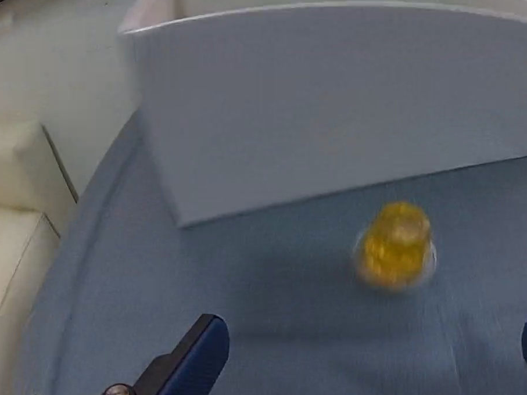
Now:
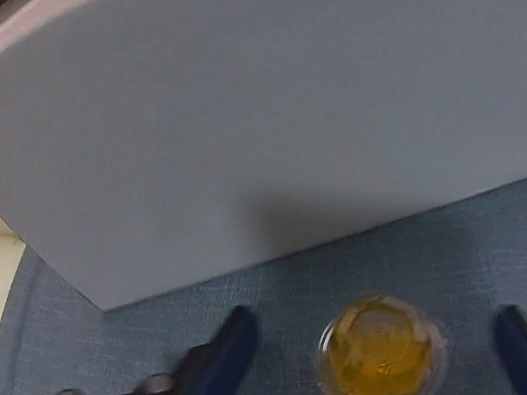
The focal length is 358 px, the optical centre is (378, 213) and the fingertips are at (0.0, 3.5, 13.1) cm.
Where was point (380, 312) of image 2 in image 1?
[402, 210]
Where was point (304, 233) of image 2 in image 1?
[337, 179]
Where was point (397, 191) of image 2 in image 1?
[399, 159]
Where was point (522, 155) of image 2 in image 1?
[485, 145]
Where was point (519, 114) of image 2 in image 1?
[483, 115]
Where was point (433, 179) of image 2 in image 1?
[426, 153]
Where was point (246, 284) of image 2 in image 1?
[297, 212]
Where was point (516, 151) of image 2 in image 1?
[481, 142]
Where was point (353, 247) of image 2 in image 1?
[369, 194]
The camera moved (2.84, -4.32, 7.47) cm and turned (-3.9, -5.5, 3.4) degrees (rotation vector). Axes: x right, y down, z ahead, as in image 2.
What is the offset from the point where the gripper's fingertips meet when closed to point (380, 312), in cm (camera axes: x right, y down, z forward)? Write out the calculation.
In image 1: (402, 210)
Lens distortion: small
Corrected for the turn = (402, 210) rotated by (3.9, 5.5, -3.4) degrees = (436, 183)
Shift in y = 183 - 312 = -129 px
Pixels from centre = 183 - 213 = -30 px
Depth = (focal length × move down - pixels from centre × move ahead) / shift = (358 × (-4.32) - (-30) × 7.47) / (-129) = (-1546.56 - (-224.1)) / (-129) = -1322.46 / (-129) = 10.3 cm
Right of the camera = (x - centre x) × depth / focal length = (380 - 378) × 10.3 / 358 = 0.1 cm
Down from the camera = (y - centre y) × depth / focal length = (312 - 213) × 10.3 / 358 = 2.8 cm
From the fingertips = (right, down, depth) - fingertips = (0.1, 2.8, 10.3) - (0.0, 3.5, 13.1) = (0.1, -0.7, -2.8) cm
Would closing now pinch that exact spot? maybe
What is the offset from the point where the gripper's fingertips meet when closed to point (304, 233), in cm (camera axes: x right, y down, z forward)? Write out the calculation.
In image 1: (337, 179)
Lens distortion: small
Corrected for the turn = (337, 179) rotated by (3.9, 5.5, -3.4) degrees = (369, 156)
Shift in y = 156 - 233 = -77 px
Pixels from centre = 156 - 213 = -57 px
Depth = (focal length × move down - pixels from centre × move ahead) / shift = (358 × (-4.32) - (-57) × 7.47) / (-77) = (-1546.56 - (-425.79)) / (-77) = -1120.77 / (-77) = 14.6 cm
Right of the camera = (x - centre x) × depth / focal length = (304 - 378) × 14.6 / 358 = -3.0 cm
Down from the camera = (y - centre y) × depth / focal length = (233 - 213) × 14.6 / 358 = 0.8 cm
From the fingertips = (right, down, depth) - fingertips = (-3.0, 0.8, 14.6) - (0.0, 3.5, 13.1) = (-3.0, -2.7, 1.5) cm
Would closing now pinch that exact spot? no
